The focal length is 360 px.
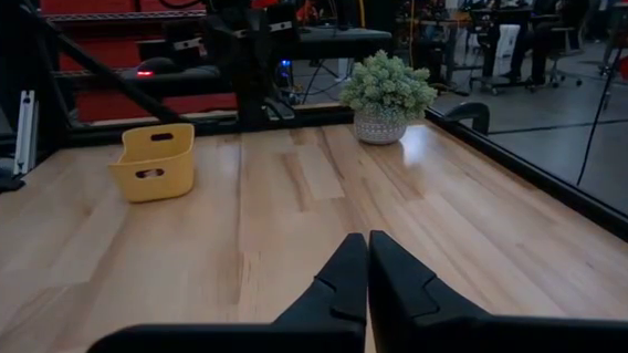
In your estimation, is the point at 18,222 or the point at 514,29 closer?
the point at 18,222

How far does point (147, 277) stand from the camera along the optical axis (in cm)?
33.8

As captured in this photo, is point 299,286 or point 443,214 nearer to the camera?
point 299,286

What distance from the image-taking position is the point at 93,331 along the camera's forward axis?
0.922 feet

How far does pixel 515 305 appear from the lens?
0.932 ft

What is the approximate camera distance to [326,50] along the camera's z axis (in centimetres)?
103.8

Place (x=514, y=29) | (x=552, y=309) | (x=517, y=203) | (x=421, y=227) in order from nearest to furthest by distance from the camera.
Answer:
(x=552, y=309)
(x=421, y=227)
(x=517, y=203)
(x=514, y=29)

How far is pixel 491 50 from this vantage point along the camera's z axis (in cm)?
448.2

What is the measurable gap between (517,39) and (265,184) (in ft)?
16.153

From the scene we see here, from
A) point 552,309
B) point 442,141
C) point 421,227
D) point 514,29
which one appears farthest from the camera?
point 514,29

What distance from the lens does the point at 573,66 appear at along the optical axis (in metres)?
4.650

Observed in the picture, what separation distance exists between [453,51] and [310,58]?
4.256 metres

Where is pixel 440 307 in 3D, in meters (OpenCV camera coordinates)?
(0.022, 0.023, 0.061)

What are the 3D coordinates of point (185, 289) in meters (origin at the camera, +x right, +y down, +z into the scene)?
(-0.114, 0.100, 0.319)

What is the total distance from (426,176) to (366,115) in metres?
0.149

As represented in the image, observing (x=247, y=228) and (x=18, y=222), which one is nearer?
(x=247, y=228)

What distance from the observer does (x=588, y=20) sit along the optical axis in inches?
179.00

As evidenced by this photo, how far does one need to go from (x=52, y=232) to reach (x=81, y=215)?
40 mm

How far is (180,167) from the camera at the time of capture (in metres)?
0.469

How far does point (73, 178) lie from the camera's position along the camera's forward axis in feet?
1.813

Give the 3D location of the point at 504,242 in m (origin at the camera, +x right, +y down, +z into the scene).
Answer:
(0.196, 0.068, 0.362)

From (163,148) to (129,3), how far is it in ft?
7.214

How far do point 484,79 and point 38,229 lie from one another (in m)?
4.969
